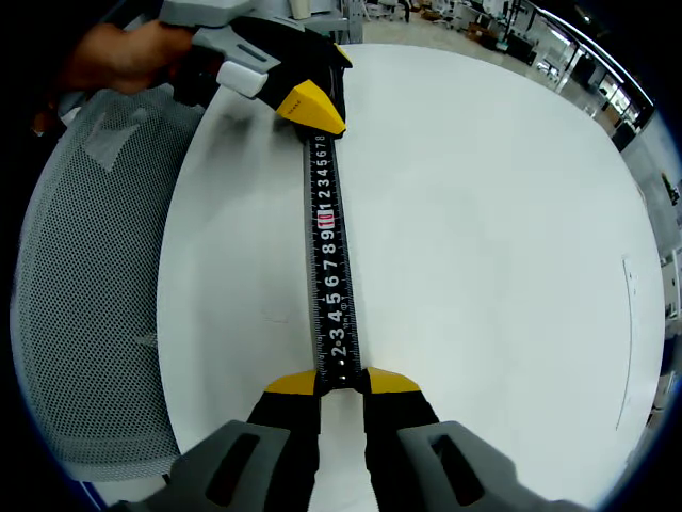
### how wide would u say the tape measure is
0.9 inches

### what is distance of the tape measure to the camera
4.8 inches

